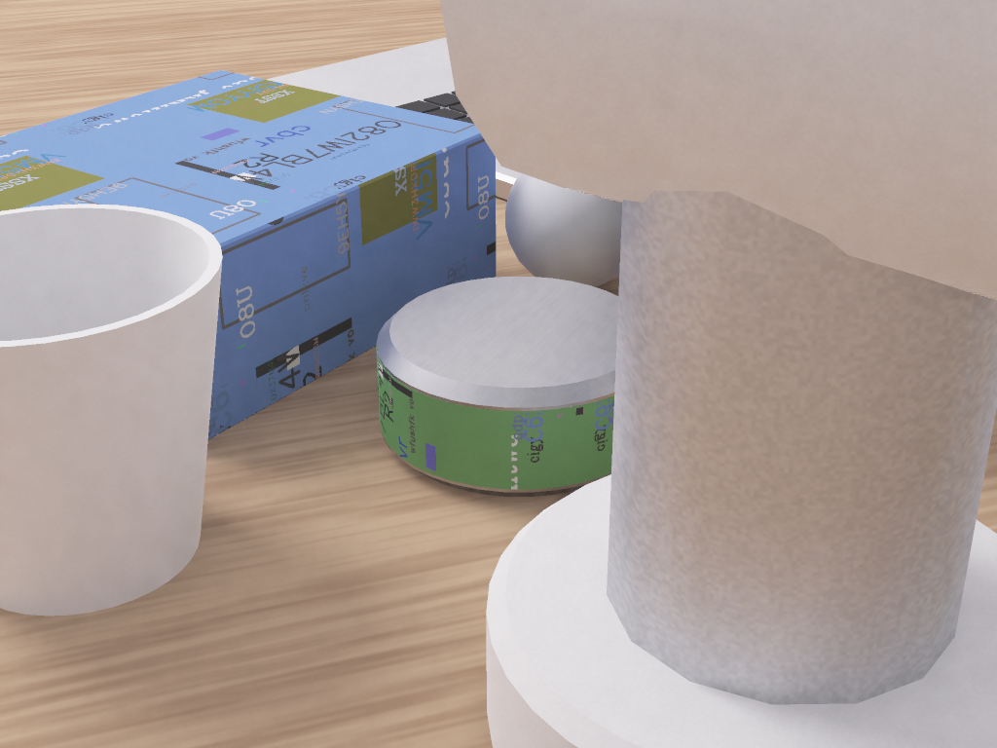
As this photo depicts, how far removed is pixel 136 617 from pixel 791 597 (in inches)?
6.78

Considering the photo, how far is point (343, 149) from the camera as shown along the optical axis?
1.599ft

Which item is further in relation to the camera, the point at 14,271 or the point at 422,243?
the point at 422,243

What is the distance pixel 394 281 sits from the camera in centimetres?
48.4

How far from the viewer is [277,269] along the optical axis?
0.43 m

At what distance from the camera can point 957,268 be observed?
0.21m

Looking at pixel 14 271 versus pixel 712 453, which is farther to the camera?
pixel 14 271

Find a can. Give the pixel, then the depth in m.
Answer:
(501,385), 0.385 m

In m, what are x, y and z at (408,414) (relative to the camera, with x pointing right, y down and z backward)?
(-0.026, 0.011, -0.399)

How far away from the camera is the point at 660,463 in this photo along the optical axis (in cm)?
26.1

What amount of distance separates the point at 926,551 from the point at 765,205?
7.7 centimetres

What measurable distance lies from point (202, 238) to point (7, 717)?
0.408ft

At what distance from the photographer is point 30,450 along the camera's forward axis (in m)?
0.32

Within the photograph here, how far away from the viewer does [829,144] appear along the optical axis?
205 millimetres

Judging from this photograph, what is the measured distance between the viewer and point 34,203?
44.1 cm

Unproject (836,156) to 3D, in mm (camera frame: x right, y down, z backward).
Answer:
(49, -32, -205)

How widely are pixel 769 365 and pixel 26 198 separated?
0.949ft

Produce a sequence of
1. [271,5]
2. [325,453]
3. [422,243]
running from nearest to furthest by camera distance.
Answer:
[325,453] → [422,243] → [271,5]
